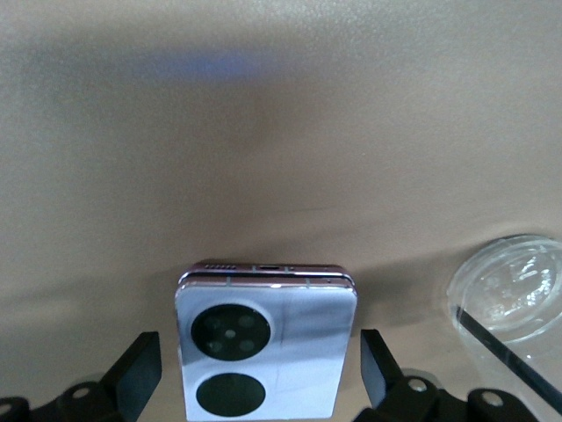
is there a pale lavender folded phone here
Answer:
yes
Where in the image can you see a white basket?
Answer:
white basket not found
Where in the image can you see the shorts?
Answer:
shorts not found
